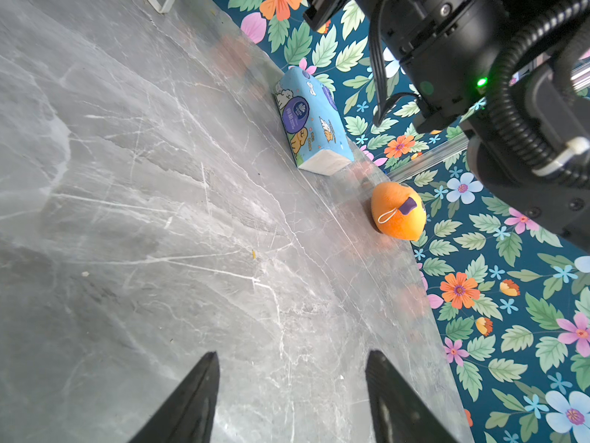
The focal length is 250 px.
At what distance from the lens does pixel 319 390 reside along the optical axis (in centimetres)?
24.3

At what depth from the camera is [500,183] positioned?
14.7cm

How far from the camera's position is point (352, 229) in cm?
43.8

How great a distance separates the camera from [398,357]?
39.0 centimetres

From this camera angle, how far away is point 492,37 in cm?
14.1

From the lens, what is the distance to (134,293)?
156 mm

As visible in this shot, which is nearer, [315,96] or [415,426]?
[415,426]

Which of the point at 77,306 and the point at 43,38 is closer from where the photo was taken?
the point at 77,306

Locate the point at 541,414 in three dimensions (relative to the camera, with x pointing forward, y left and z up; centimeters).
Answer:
(50.5, -51.1, -37.1)

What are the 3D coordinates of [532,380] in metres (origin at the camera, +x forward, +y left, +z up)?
(0.526, -0.512, -0.319)

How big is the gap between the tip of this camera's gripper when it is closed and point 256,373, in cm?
12.7

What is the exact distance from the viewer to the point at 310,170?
1.278 feet

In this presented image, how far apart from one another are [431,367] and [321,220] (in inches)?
14.84

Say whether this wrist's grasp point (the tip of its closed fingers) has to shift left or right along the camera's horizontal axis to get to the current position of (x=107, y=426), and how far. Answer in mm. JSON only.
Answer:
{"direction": "left", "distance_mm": 96}

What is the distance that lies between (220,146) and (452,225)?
69.3cm

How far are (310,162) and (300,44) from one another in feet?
0.837

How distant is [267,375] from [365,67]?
55.8cm

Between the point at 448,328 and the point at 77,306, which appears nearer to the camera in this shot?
the point at 77,306

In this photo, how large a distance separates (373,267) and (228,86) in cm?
35.6

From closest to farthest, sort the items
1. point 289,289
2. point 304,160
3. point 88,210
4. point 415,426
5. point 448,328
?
1. point 415,426
2. point 88,210
3. point 289,289
4. point 304,160
5. point 448,328

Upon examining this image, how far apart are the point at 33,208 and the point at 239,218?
0.466ft

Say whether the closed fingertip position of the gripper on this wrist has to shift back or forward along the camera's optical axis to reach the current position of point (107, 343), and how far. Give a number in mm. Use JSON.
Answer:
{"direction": "forward", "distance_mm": 45}

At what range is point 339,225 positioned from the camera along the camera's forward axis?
407mm

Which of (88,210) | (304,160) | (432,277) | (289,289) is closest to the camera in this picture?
(88,210)

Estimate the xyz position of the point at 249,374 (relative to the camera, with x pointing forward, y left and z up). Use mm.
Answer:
(194, 36, -113)

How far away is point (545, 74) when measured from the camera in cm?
12.1

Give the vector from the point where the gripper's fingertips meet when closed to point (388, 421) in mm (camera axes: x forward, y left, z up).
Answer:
(-17, -30, -6)
